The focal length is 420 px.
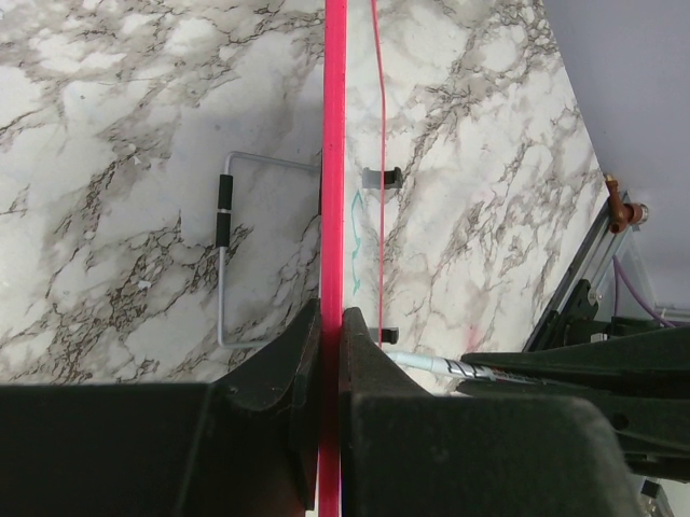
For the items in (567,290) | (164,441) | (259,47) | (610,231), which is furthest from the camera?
(610,231)

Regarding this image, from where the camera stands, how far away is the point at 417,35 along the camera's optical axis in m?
0.451

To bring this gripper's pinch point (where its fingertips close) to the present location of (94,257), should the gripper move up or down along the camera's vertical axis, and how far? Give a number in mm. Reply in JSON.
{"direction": "up", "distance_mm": 23}

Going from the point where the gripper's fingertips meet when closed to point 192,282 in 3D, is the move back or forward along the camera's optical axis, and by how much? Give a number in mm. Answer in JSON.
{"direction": "forward", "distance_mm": 166}

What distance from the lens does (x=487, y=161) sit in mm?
526

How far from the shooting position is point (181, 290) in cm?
31.1

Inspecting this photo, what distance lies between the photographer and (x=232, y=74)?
0.330 metres

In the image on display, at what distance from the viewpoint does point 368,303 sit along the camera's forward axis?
0.415m

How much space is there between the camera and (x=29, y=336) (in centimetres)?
25.8

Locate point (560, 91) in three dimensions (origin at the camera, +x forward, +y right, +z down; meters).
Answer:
(0.629, 0.319, -0.260)

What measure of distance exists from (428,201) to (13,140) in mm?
360

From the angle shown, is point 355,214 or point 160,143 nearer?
point 160,143

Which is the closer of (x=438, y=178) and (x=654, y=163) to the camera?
(x=438, y=178)

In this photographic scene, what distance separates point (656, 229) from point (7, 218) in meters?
0.928

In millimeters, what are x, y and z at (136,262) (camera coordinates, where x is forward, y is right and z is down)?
(292, -147, -1)

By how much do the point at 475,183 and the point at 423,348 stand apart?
21.0 cm

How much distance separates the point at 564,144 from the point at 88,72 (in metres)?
0.621

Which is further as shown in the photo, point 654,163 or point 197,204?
point 654,163

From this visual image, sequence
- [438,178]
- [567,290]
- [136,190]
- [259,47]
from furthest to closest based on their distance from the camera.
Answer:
[567,290]
[438,178]
[259,47]
[136,190]

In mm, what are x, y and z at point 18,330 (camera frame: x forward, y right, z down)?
(254, -201, 41)

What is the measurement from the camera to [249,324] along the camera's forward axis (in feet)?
1.126

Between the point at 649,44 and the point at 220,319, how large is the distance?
675 millimetres

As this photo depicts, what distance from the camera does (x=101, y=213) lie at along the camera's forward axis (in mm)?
279

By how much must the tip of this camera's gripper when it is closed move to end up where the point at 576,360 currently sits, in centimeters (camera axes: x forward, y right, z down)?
(7.1, 12.6, 3.2)

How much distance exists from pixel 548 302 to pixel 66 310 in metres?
0.593

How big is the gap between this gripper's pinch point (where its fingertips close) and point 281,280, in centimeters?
21.7

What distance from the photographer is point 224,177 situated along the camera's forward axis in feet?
1.069
